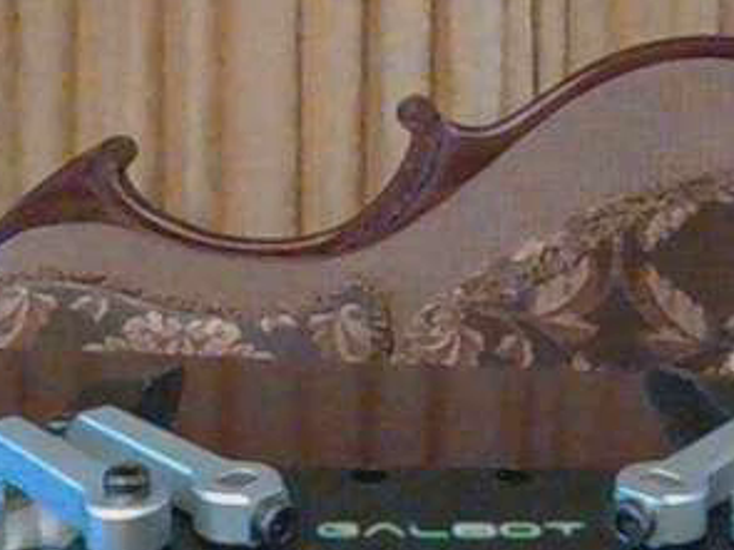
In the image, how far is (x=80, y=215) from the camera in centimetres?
180.0

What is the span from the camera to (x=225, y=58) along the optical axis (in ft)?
7.405

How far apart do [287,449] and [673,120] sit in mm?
1346

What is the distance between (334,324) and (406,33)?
0.869 metres

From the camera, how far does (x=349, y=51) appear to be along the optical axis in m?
2.219

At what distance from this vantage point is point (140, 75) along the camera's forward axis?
227.8 centimetres

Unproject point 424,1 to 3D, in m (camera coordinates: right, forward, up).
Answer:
(0.130, 2.152, 0.621)

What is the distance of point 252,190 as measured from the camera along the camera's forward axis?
230.7 cm

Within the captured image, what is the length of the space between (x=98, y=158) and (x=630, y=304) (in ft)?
3.247

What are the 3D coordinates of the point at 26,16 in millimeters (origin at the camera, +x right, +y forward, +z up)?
(-831, 2314, 631)

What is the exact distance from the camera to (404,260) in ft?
5.641

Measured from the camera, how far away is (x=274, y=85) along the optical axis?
2.253 metres

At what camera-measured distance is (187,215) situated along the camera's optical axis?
232.3 centimetres

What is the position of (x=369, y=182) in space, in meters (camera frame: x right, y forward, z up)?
(0.007, 2.266, 0.218)

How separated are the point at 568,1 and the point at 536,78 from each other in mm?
190

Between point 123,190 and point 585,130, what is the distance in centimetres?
84.8

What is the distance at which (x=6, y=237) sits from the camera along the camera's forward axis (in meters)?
1.811
